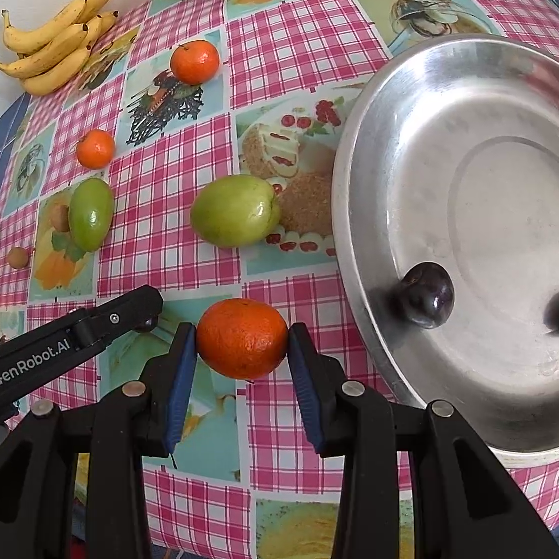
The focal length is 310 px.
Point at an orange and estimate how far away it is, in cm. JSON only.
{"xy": [241, 337], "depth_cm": 11.1}
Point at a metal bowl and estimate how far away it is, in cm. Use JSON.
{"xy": [480, 158], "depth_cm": 12.9}
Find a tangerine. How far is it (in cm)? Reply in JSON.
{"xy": [95, 147], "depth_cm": 23.3}
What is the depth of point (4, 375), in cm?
7.2
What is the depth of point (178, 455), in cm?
16.3
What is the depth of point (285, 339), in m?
0.12
